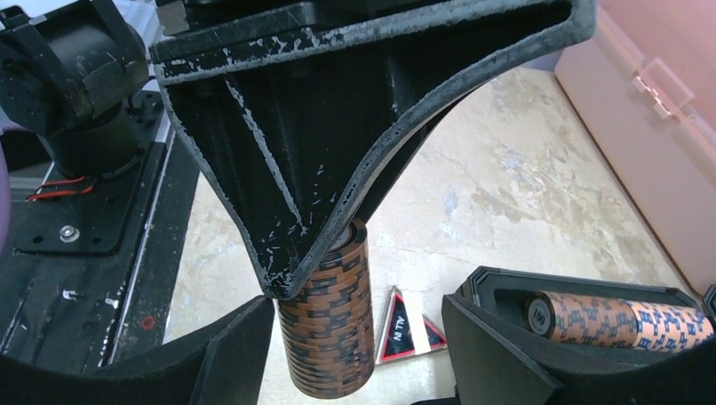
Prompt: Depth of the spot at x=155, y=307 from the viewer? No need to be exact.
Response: About 30 centimetres.

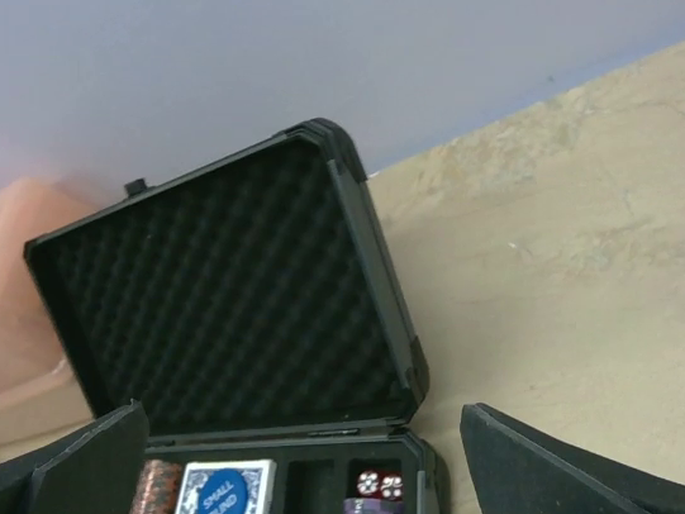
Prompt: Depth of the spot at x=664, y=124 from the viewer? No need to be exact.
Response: About 45 centimetres.

